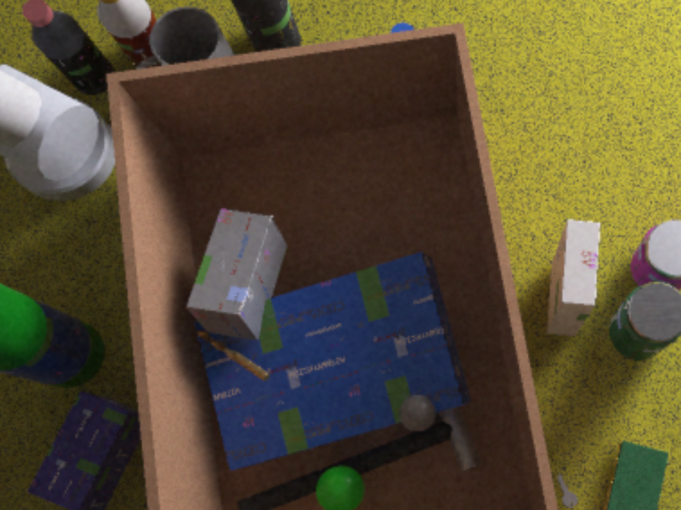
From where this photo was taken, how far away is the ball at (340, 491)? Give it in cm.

In camera coordinates, the ball at (340, 491) has a depth of 100.4 cm.

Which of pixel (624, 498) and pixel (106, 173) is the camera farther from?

Of pixel (624, 498) and pixel (106, 173), the more remote from the camera is pixel (106, 173).

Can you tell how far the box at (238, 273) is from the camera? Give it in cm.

The camera is separated from the box at (238, 273) by 102.1 cm.

